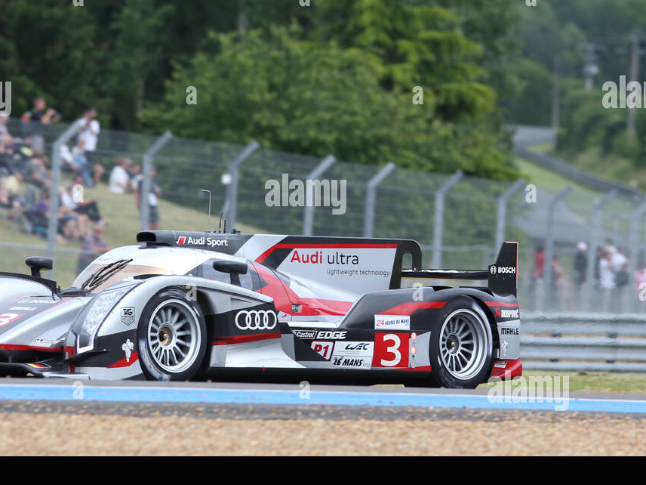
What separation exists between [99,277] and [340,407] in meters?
2.25

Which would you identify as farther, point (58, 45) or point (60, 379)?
point (58, 45)

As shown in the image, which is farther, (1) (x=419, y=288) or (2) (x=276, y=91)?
(2) (x=276, y=91)

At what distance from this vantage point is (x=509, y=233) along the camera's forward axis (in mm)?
19289

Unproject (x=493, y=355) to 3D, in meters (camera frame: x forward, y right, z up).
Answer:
(10.16, 1.34, -0.89)

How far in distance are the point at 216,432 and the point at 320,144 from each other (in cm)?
2235

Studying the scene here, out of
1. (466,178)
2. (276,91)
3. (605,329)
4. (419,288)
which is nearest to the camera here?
(419,288)

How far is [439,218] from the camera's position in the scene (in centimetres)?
1829

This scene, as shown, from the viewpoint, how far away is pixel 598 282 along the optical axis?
20380mm

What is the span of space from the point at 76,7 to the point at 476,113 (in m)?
13.9

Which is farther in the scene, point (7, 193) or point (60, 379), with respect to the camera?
point (7, 193)

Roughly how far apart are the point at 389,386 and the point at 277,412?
15.9 feet

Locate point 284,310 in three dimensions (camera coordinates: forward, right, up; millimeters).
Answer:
(9260, -274, -490)

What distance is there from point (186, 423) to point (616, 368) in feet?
28.3

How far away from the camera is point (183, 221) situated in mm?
16023

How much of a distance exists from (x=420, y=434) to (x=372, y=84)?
1021 inches

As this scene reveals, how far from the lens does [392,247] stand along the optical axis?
10197 millimetres

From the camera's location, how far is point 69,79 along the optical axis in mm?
43210

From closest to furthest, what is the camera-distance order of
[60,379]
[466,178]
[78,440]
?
1. [78,440]
2. [60,379]
3. [466,178]

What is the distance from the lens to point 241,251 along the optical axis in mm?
9681

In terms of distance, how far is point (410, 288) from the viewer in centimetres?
988

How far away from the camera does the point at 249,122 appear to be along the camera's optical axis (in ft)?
99.1

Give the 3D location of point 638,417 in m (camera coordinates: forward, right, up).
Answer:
(8.53, 2.08, -1.15)
